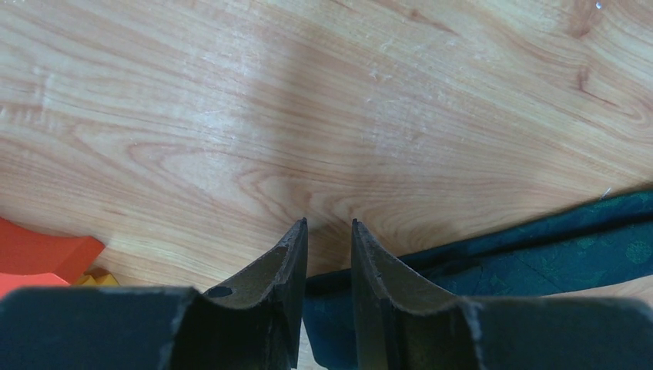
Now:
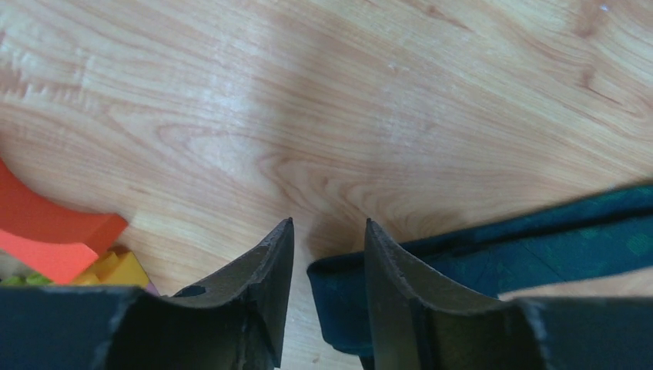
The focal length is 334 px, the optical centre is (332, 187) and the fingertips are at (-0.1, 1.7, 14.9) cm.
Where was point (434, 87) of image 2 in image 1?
[420, 95]
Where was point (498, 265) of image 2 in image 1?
[492, 278]
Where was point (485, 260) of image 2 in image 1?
[478, 276]
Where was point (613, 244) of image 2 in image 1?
[610, 253]
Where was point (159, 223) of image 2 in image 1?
[138, 245]
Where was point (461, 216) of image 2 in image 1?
[453, 228]
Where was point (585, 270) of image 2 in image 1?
[583, 280]
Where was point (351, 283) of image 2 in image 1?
[339, 305]
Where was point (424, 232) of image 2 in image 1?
[415, 243]
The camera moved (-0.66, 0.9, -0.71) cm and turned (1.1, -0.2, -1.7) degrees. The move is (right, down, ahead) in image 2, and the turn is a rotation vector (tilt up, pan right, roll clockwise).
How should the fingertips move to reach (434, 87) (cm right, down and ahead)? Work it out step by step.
Same point in image 1: (420, 95)
Lens distortion: small
Without the rotation = (420, 95) rotated by (-1.1, 0.2, 1.7) degrees = (423, 104)
Disparity in y = 104 - 87 = 17 px
Pixels from centre = 104 - 187 = -83 px
Depth = (focal length * move down - pixels from centre * move ahead) / disparity = (334 * 0.9 - (-83) * (-0.71)) / 17 = (300.6 - 58.93) / 17 = 241.67 / 17 = 14.2 cm
Right of the camera = (x - centre x) * depth / focal length = (434 - 332) * 14.2 / 334 = 4.3 cm
Down from the camera = (y - centre y) * depth / focal length = (87 - 187) * 14.2 / 334 = -4.3 cm
From the fingertips = (right, down, depth) - fingertips = (4.3, -4.3, 14.2) - (-0.1, 1.7, 14.9) = (4.4, -6.0, -0.7) cm
Between the fingers? no
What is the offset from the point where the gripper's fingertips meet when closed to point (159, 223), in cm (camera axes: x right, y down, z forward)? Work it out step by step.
Same point in image 1: (138, 245)
Lens distortion: small
Without the rotation = (138, 245) rotated by (-1.1, 0.2, 1.7) degrees = (137, 246)
Disparity in y = 246 - 223 = 23 px
Pixels from centre = 246 - 187 = 59 px
Depth = (focal length * move down - pixels from centre * move ahead) / disparity = (334 * 0.9 - 59 * (-0.71)) / 23 = (300.6 - (-41.89)) / 23 = 342.49 / 23 = 14.9 cm
Right of the camera = (x - centre x) * depth / focal length = (159 - 332) * 14.9 / 334 = -7.7 cm
Down from the camera = (y - centre y) * depth / focal length = (223 - 187) * 14.9 / 334 = 1.6 cm
From the fingertips = (right, down, depth) - fingertips = (-7.7, 1.6, 14.9) - (-0.1, 1.7, 14.9) = (-7.6, -0.1, 0.0) cm
Between the fingers? no
